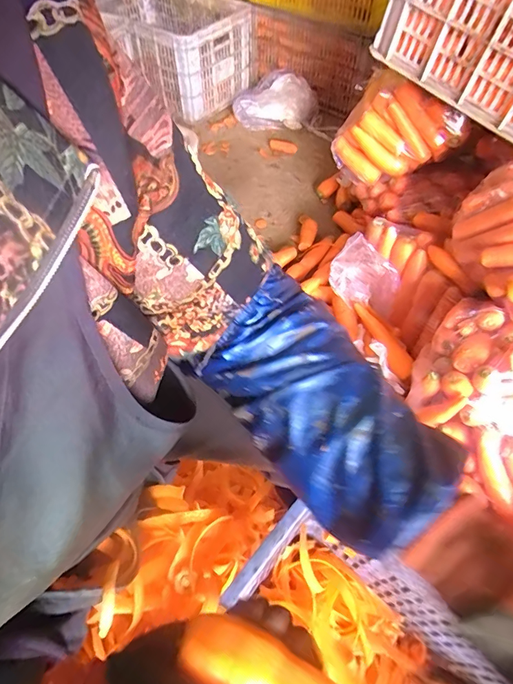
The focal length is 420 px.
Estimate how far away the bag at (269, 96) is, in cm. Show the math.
Endpoints: (232, 102), (317, 102)
Physical size ≈ 29.2 cm
Size in the image = 317 - 232 = 85 px
Depth = focal length * physical size / size in the image = 420 * 29.2 / 85 = 144.3 cm
